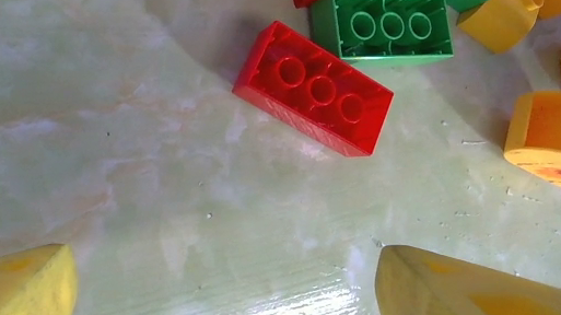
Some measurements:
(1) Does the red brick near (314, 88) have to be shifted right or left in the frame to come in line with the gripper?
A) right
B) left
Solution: B)
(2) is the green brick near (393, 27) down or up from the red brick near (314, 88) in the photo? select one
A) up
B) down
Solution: A)
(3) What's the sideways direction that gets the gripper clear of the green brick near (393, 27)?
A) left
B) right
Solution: A)
